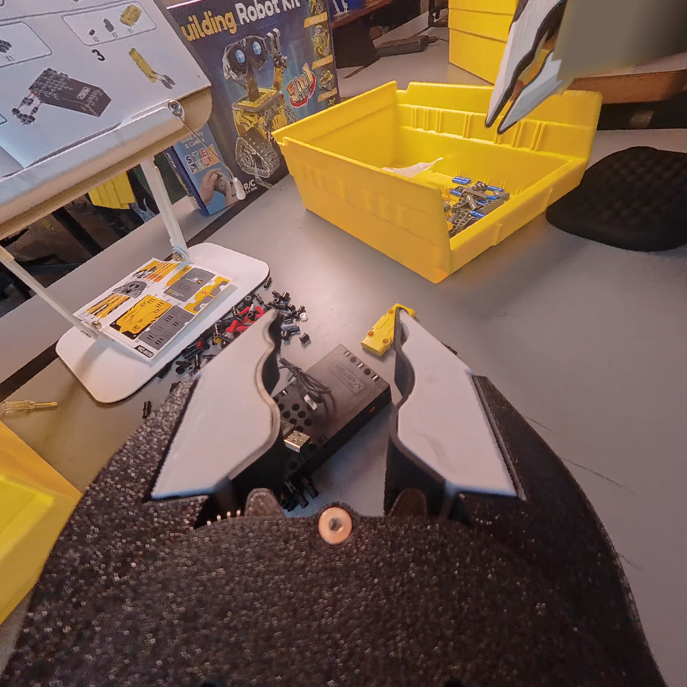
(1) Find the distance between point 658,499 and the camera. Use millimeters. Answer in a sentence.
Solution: The camera is 160 mm from point 658,499.
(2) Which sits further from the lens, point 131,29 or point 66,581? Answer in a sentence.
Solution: It would be point 131,29.
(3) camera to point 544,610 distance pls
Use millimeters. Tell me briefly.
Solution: Maybe 43 mm.
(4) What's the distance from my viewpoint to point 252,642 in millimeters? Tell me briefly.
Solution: 40 mm.
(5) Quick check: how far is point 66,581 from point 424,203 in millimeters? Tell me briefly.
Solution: Just about 262 mm.
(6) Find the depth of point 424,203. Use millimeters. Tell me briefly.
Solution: Close to 231 mm.
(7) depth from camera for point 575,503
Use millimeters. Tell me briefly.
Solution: Close to 60 mm.
